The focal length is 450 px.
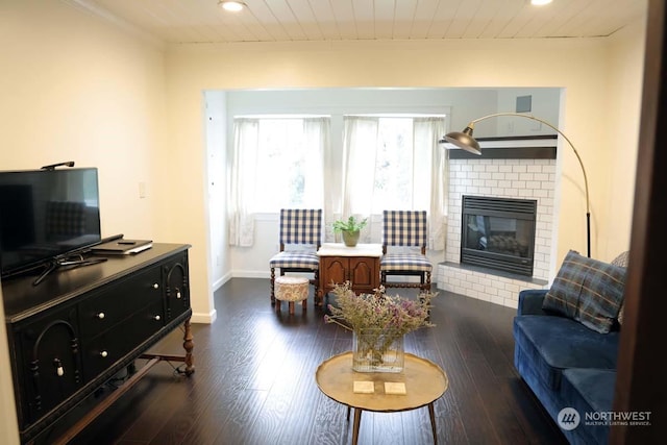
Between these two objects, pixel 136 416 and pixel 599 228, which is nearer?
pixel 136 416

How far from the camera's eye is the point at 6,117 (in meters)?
2.34

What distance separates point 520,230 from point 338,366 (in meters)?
3.34

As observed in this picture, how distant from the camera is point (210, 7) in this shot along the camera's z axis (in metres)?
3.02

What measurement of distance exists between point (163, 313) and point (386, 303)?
1.44 m

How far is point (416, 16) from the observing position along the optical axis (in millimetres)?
3209

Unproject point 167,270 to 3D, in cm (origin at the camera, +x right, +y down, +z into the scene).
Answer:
(-107, 31, 288)

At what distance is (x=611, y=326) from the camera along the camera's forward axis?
2.69 metres

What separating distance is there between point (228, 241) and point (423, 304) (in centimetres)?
393

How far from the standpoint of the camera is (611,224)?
3.62 metres

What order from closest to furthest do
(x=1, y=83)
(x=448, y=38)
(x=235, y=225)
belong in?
(x=1, y=83)
(x=448, y=38)
(x=235, y=225)

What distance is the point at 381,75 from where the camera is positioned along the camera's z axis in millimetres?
3854

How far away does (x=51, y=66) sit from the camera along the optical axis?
2.66 meters

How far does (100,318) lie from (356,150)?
3.95 metres

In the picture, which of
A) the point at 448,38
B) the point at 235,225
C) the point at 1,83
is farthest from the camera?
the point at 235,225

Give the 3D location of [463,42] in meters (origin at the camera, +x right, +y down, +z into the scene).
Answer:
(1.09, -1.51, 3.75)

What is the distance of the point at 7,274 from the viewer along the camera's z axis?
6.76 feet

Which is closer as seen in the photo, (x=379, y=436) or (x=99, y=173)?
(x=379, y=436)

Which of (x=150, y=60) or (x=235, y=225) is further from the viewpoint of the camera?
(x=235, y=225)

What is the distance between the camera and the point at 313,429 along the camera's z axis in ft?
8.28

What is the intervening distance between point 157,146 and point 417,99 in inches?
120

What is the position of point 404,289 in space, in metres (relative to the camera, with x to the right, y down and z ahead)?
(0.87, 0.82, 5.48)

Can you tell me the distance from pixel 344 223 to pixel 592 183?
247cm
